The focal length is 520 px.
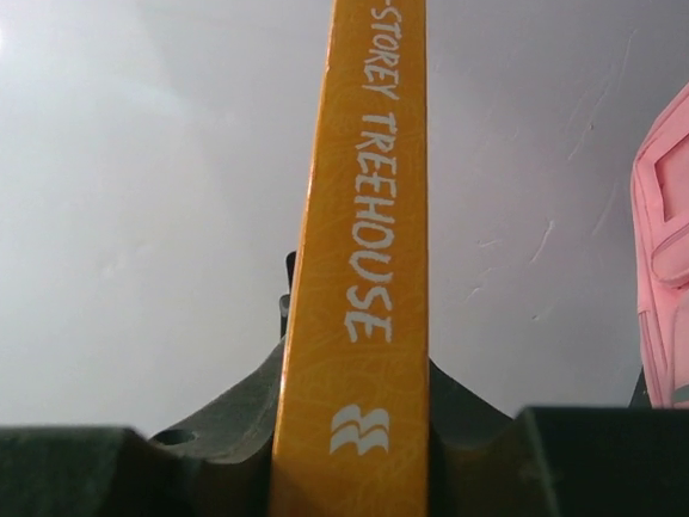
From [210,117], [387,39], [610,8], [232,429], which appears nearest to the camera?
[232,429]

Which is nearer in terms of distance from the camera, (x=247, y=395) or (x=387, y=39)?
(x=247, y=395)

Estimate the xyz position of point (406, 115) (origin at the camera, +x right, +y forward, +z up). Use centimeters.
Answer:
(1.3, 10.7, 2.9)

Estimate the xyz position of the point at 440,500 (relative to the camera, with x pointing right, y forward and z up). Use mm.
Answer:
(14, 73, -35)

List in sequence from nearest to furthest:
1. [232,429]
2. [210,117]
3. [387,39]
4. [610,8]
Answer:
[232,429]
[387,39]
[610,8]
[210,117]

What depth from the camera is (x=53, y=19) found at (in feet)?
2.325

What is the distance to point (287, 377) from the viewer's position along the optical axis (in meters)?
0.081

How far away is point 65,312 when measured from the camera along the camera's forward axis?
77.3 centimetres

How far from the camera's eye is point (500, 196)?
630 millimetres

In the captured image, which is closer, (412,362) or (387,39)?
(412,362)

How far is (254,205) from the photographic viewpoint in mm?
689

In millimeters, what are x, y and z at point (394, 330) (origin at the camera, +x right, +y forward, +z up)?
(8, 84, -12)

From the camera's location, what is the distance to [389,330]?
0.276 ft

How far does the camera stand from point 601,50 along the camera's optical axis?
23.19 inches

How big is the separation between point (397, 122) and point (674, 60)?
62.3cm

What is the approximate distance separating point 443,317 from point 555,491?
63.9cm

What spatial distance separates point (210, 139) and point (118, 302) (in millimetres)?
274

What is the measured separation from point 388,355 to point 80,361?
817 millimetres

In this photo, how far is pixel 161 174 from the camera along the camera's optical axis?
710 millimetres

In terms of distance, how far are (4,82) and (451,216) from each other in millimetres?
649

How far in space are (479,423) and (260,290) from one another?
640mm

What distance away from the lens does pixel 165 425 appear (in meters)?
0.765
